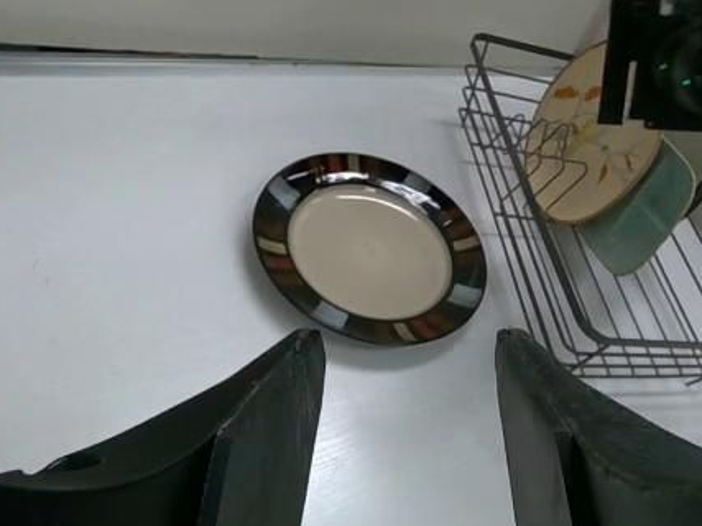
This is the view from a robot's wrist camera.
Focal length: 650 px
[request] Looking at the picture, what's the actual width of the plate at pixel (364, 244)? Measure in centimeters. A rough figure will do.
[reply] 22cm
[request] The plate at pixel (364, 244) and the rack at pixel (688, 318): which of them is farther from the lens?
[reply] the rack
